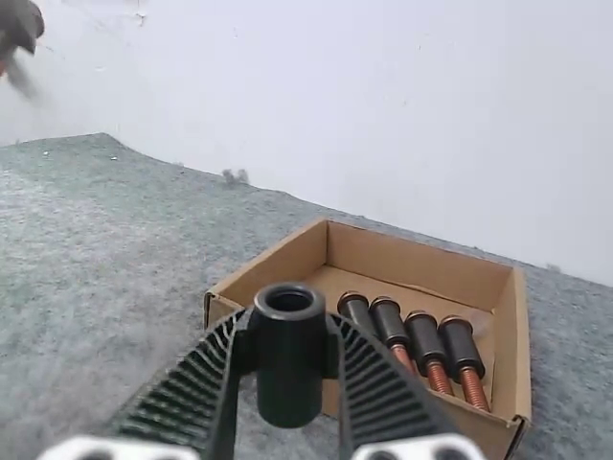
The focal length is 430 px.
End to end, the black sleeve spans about 39 mm.
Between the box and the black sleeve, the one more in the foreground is the black sleeve.
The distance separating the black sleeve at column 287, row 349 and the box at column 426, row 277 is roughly 244 mm.
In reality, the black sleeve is 20 mm wide.
